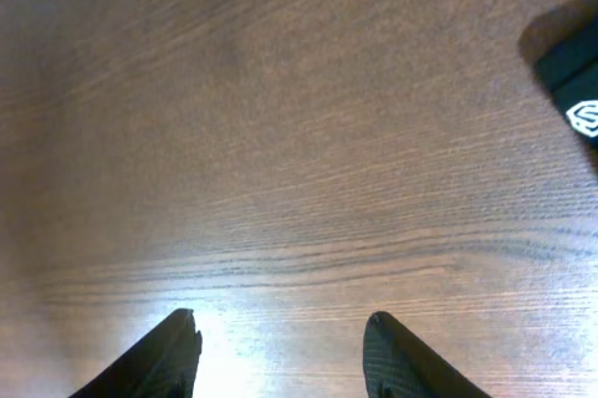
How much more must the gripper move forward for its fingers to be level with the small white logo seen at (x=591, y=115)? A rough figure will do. Estimated 10 centimetres.
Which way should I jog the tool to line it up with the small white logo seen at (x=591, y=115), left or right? That's right.
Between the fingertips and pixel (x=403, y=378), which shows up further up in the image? The fingertips are further up in the image.
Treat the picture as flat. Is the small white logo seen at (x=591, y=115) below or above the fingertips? The small white logo seen at (x=591, y=115) appears above the fingertips in the picture.
